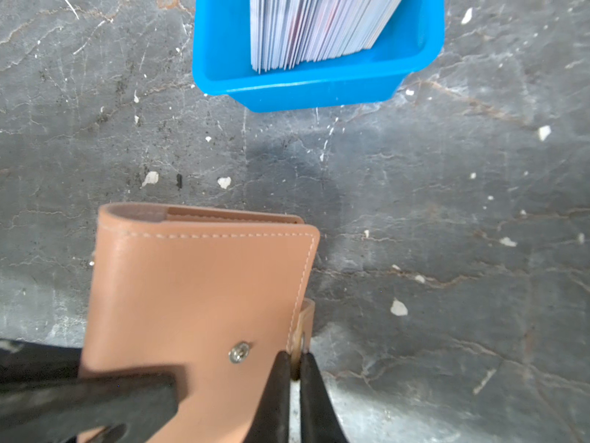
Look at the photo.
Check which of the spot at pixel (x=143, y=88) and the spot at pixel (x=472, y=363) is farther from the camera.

spot at pixel (x=143, y=88)

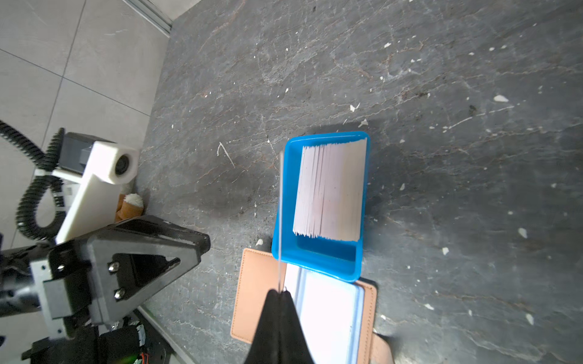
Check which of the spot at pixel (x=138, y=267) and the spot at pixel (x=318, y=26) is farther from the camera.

spot at pixel (x=318, y=26)

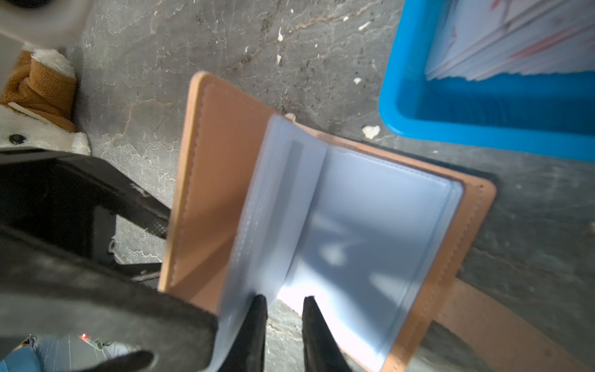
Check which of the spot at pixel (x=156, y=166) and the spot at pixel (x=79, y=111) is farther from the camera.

spot at pixel (x=79, y=111)

